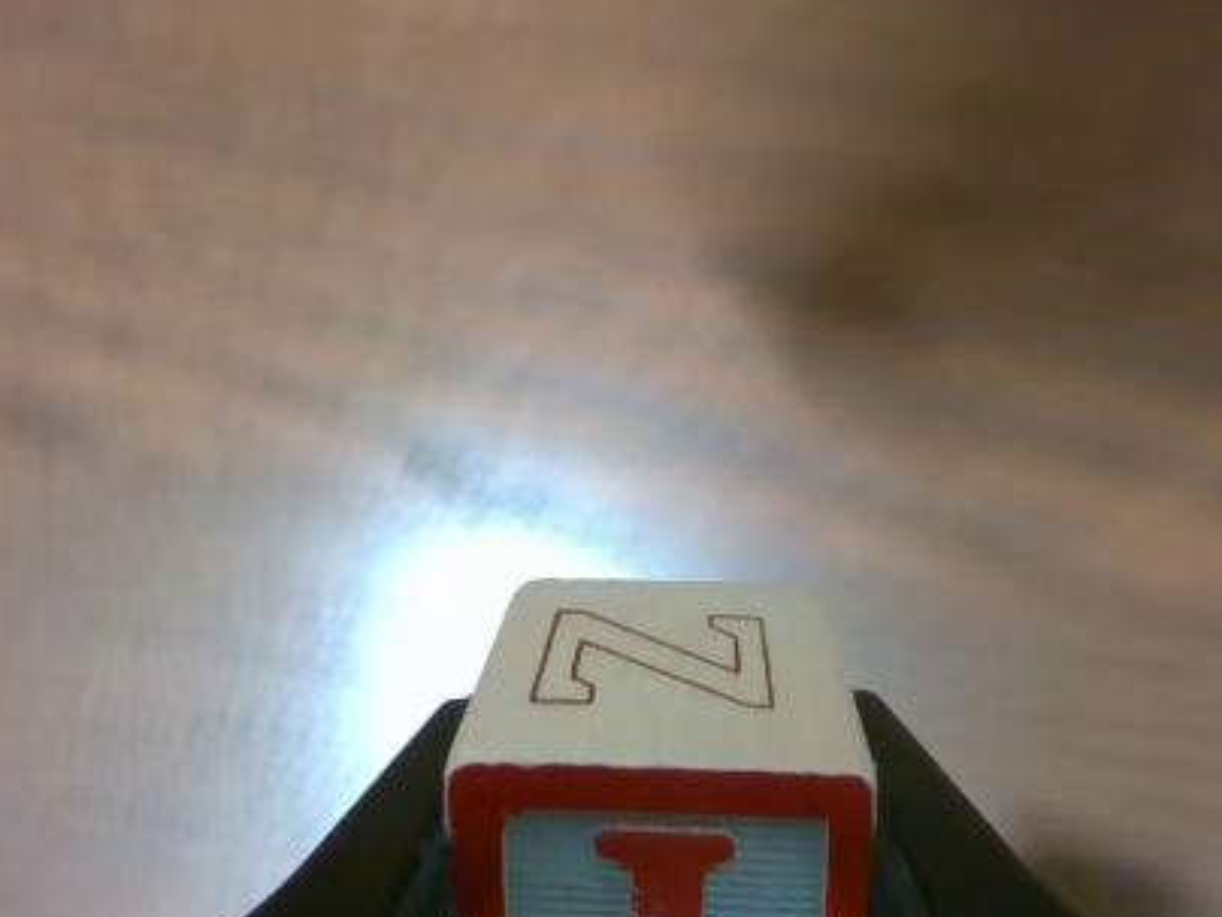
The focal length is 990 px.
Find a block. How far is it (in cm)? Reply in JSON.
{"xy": [660, 761], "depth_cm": 6.9}
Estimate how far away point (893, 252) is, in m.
0.15
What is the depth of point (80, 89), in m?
0.17
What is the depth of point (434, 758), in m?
0.08
